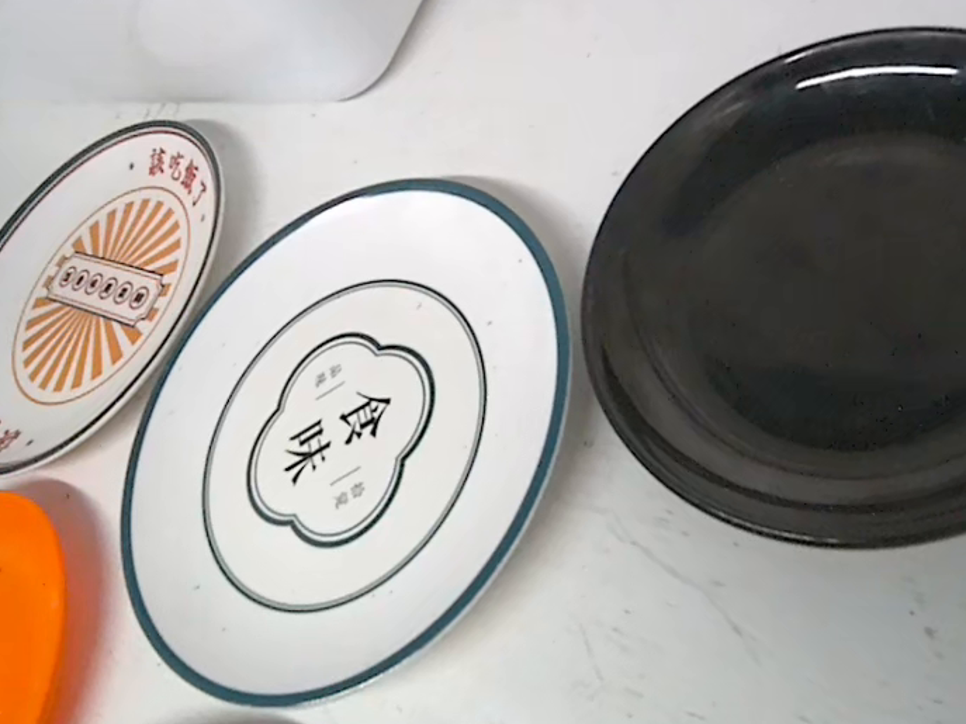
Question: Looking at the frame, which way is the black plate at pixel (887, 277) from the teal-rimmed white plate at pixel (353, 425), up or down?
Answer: up

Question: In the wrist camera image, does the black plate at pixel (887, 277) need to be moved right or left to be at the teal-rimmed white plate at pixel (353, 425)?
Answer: left

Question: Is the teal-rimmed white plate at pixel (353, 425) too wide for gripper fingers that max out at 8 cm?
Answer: yes

